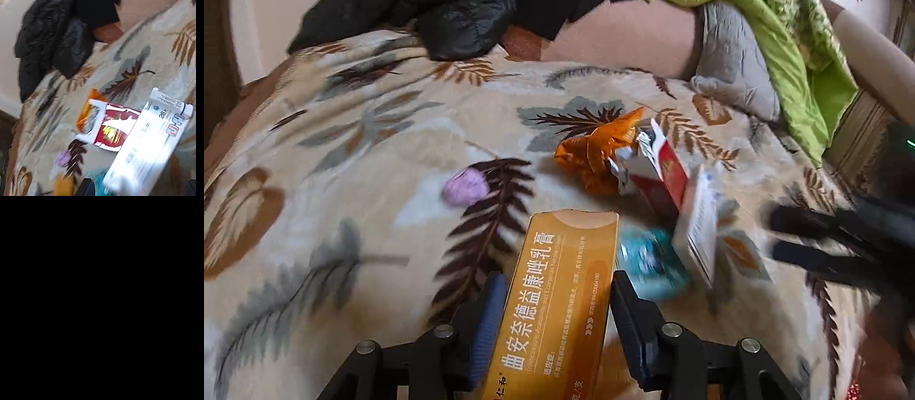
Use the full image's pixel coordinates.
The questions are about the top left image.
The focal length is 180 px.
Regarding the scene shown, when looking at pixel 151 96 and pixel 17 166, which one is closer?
pixel 151 96

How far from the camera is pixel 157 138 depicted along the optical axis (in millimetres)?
171

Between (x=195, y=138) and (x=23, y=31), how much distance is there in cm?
68.5

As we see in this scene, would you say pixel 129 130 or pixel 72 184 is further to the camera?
pixel 72 184

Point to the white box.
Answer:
[148, 149]

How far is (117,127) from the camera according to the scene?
0.201 meters

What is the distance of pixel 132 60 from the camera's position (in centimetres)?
35.2

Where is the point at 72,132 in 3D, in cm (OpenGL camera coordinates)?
(-5.4, -7.0, -36.5)

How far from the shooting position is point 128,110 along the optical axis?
206 millimetres

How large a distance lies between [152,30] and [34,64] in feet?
1.426

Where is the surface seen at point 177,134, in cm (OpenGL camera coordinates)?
(8.3, -3.7, -16.8)

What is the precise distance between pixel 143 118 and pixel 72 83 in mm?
362

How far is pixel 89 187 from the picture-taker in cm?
10.0

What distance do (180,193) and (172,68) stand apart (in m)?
0.180

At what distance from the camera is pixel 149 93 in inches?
10.01

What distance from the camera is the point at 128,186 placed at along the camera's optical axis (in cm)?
16.5

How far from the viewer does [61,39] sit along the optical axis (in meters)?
0.534

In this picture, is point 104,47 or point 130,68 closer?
point 130,68
